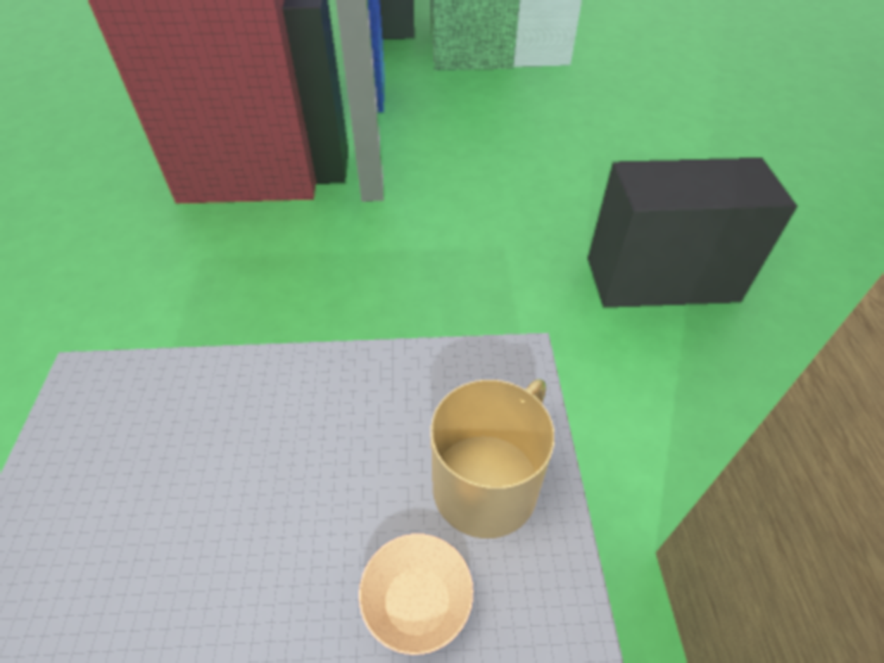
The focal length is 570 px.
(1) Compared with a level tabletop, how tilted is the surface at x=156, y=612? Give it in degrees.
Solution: roughly 0 degrees
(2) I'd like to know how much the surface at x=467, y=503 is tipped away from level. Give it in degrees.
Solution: roughly 90 degrees
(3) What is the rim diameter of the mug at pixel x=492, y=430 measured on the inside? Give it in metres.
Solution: roughly 0.09 m
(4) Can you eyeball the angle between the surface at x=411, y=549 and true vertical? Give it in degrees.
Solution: roughly 32 degrees
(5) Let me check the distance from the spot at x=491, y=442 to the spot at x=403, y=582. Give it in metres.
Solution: roughly 0.15 m
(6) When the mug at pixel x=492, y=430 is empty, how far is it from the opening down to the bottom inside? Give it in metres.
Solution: roughly 0.09 m
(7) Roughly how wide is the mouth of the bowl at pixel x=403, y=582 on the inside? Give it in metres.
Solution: roughly 0.08 m
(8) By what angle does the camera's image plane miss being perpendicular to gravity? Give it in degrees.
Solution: roughly 40 degrees
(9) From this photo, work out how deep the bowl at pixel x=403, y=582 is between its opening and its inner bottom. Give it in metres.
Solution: roughly 0.03 m
